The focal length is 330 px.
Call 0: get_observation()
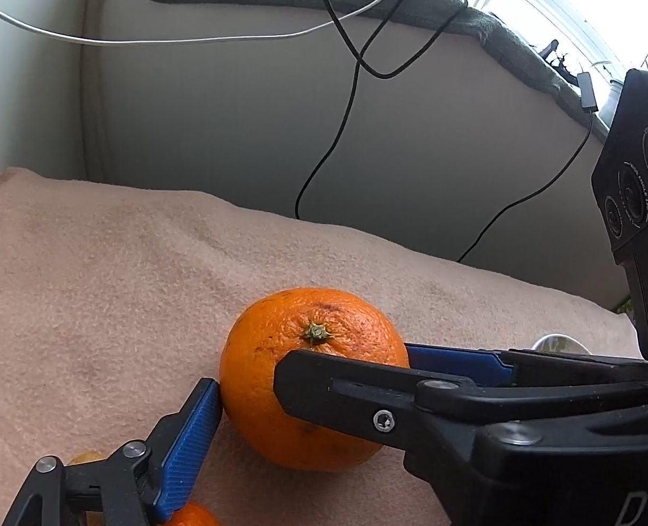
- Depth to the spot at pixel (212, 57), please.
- 0.242 metres
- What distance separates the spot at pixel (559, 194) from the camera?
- 0.365 metres
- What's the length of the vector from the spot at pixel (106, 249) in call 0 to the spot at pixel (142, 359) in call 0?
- 0.068 metres
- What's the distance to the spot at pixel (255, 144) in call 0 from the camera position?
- 0.308 metres
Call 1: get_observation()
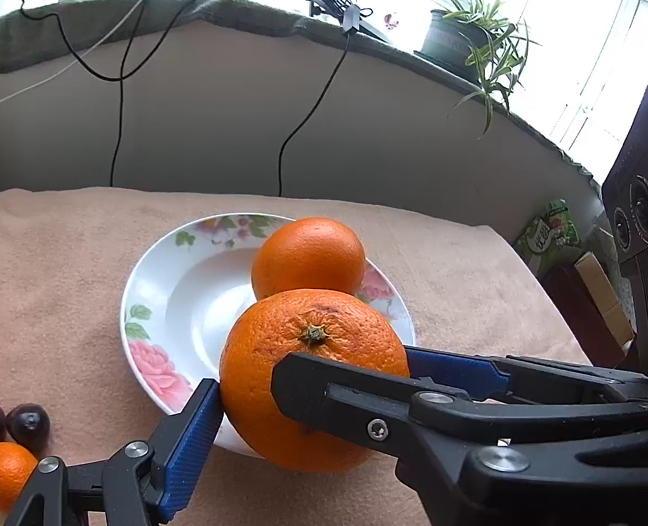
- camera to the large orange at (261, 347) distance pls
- 0.102 metres
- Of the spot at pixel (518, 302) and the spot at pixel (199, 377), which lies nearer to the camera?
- the spot at pixel (199, 377)
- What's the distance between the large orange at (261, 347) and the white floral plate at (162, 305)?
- 0.105 metres
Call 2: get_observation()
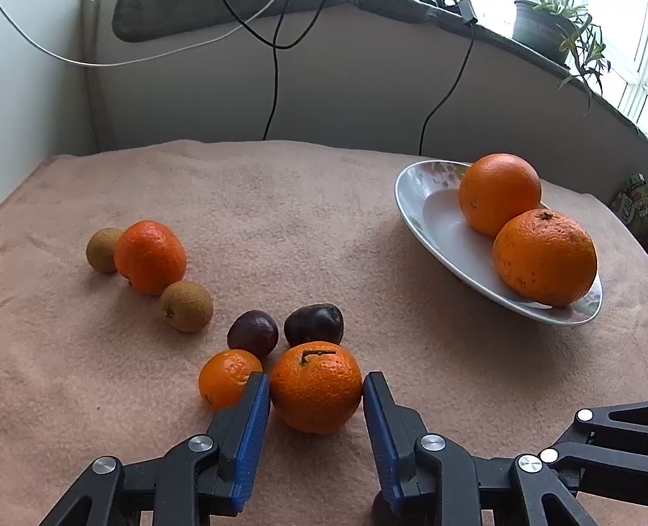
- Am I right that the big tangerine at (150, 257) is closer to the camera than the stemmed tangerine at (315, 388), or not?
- no
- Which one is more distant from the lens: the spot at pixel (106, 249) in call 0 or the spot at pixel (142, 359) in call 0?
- the spot at pixel (106, 249) in call 0
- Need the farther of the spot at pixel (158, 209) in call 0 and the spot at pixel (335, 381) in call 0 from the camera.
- the spot at pixel (158, 209) in call 0
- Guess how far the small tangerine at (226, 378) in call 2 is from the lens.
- 0.117 metres
